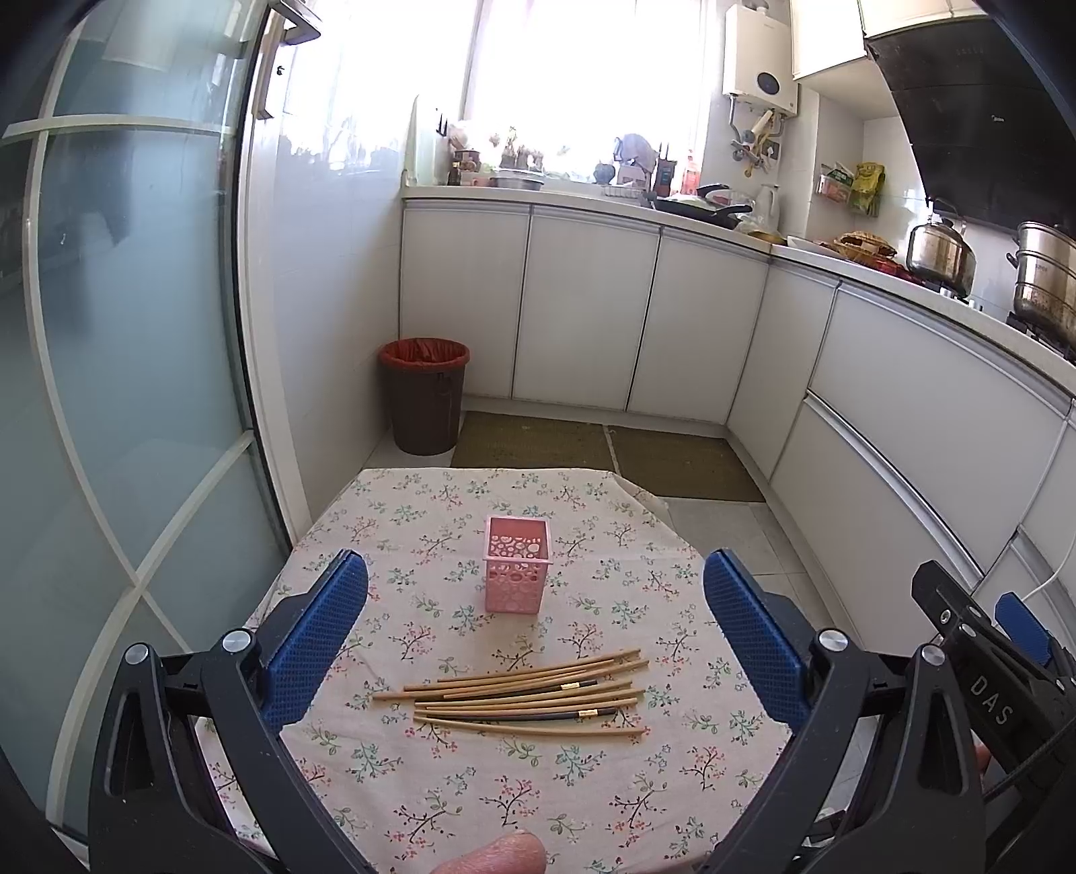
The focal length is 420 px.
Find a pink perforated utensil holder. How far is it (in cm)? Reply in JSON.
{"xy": [517, 541], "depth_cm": 51.4}
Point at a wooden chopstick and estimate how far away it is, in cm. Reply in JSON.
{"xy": [446, 723], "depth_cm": 34.6}
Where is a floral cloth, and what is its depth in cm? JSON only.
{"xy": [606, 559], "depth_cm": 59.0}
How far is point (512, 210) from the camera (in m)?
1.116
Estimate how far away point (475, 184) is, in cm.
144.7
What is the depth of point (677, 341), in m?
1.320
